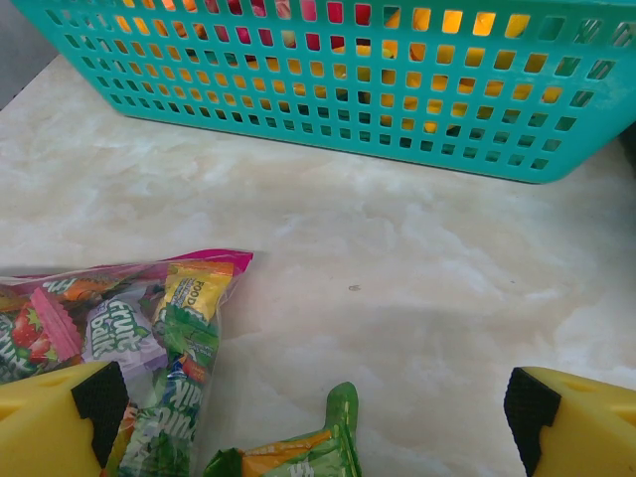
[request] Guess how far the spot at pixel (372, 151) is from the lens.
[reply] around 21.7 cm
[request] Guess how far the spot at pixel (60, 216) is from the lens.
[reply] around 21.3 cm
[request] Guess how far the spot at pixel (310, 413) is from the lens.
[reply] around 14.2 cm
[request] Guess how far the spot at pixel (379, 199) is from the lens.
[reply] around 20.5 cm
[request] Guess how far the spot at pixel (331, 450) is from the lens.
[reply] around 11.7 cm
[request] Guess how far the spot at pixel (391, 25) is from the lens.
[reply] around 14.7 cm
